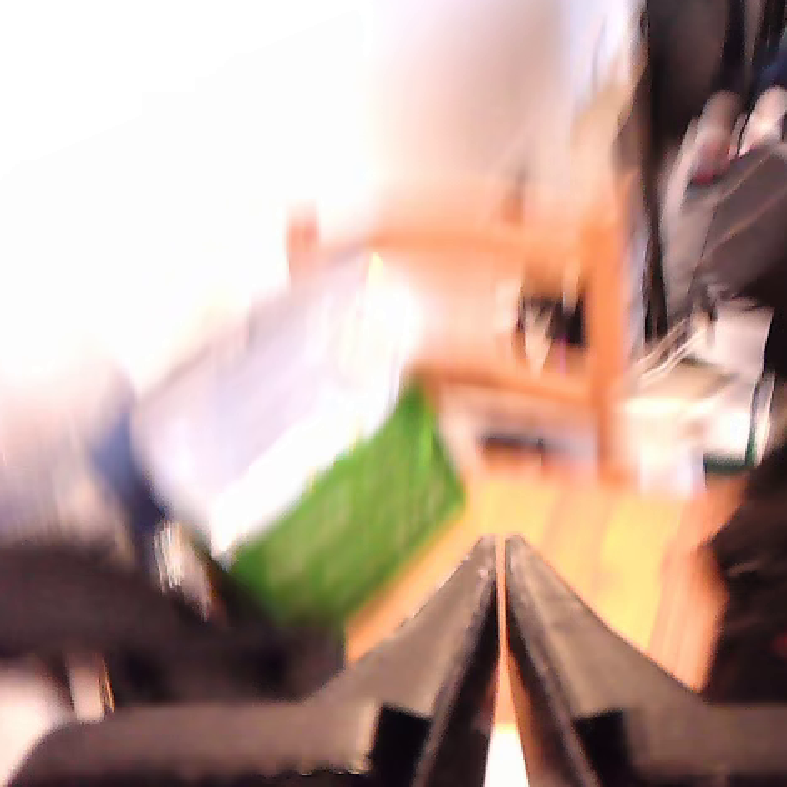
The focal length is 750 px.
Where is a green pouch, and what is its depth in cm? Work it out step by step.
Location: (355, 518)
Edges: (267, 607), (444, 439)
Apparent size = √((444 - 267)² + (607 - 439)²) = 244 px
True size ≈ 16.9 cm
Distance from the camera = focal length × true size / apparent size = 750 × 16.9 / 244 = 51.9 cm
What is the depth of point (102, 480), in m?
0.448
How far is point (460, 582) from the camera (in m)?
0.111
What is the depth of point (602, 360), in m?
0.628
